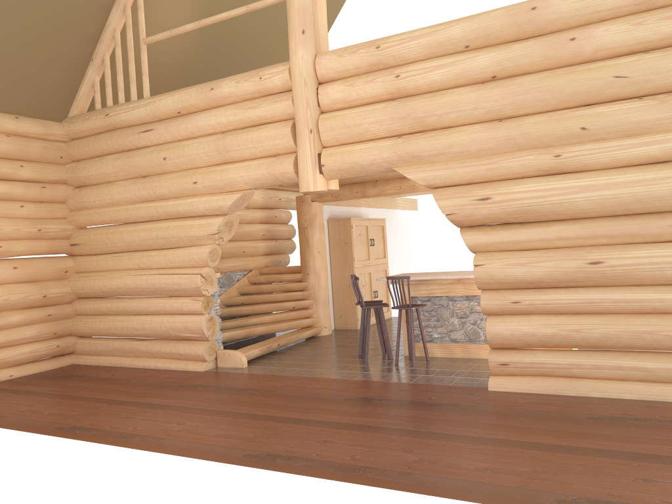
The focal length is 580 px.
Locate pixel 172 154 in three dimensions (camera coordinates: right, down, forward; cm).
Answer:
(-260, -155, 926)

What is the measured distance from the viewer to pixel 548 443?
16.5ft

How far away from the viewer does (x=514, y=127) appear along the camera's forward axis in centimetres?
670

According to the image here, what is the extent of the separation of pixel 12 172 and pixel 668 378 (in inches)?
389

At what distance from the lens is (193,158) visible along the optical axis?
358 inches

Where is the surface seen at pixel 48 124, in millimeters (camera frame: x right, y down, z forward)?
(-5097, -2261, 10308)

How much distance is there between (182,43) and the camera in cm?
1154

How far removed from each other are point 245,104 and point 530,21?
4139 mm

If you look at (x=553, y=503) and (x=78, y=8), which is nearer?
(x=553, y=503)

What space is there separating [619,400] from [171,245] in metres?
6.86

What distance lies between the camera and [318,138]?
8017mm

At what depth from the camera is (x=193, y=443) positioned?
5.67 metres

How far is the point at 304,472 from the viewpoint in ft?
15.6

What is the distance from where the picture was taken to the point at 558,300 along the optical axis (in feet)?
21.5

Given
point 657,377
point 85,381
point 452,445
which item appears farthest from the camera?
point 85,381

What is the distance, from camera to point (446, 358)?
29.0ft

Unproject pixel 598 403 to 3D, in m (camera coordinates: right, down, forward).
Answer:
(2.74, 1.58, 6.09)

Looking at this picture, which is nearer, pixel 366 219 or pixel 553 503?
pixel 553 503

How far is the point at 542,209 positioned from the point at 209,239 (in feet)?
16.6

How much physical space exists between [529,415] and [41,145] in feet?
29.5

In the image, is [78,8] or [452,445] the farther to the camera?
[78,8]

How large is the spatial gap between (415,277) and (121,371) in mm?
5020

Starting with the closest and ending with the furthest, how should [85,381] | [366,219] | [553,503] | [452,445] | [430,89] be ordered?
[553,503] < [452,445] < [430,89] < [85,381] < [366,219]
